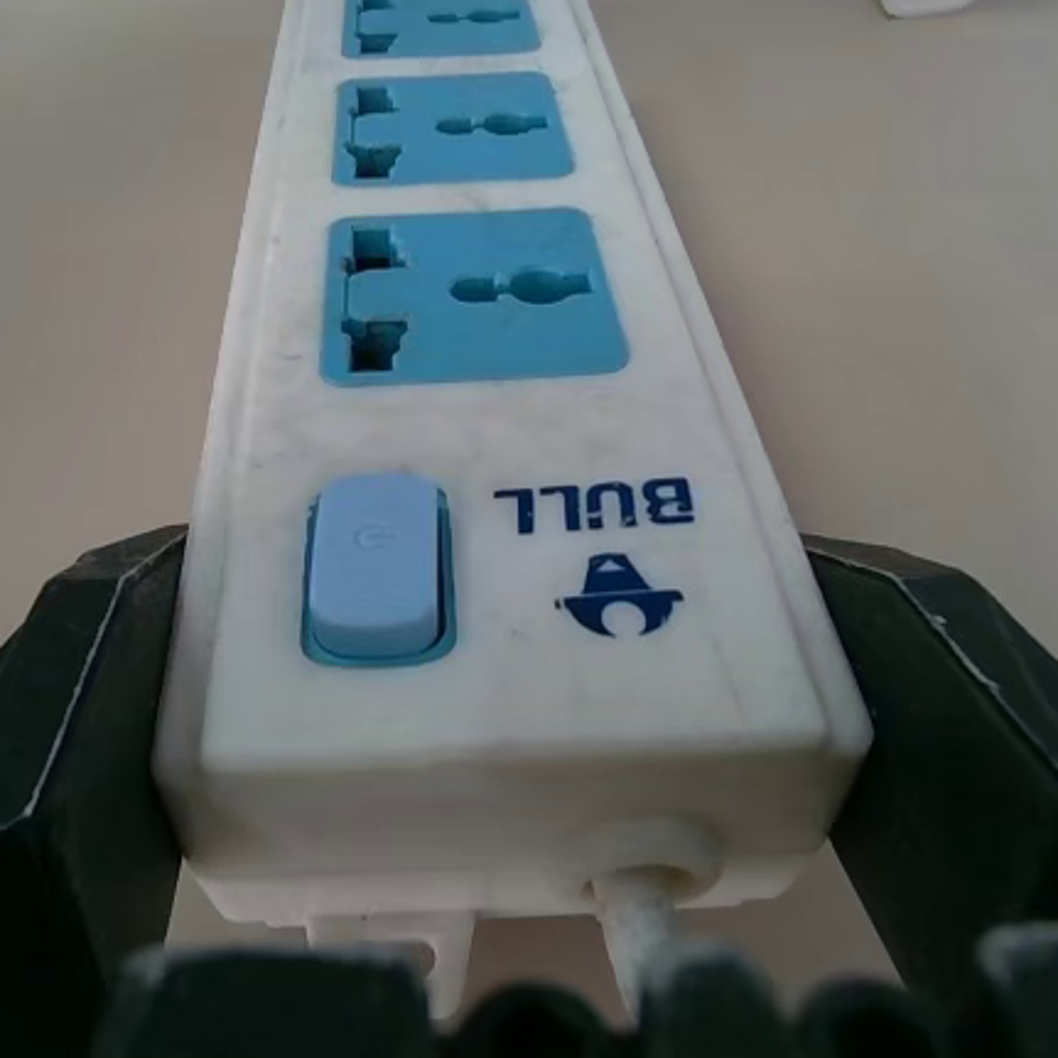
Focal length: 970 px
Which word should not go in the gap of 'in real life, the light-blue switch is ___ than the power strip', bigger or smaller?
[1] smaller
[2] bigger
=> 2
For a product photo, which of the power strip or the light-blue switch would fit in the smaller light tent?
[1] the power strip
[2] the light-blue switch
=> 2
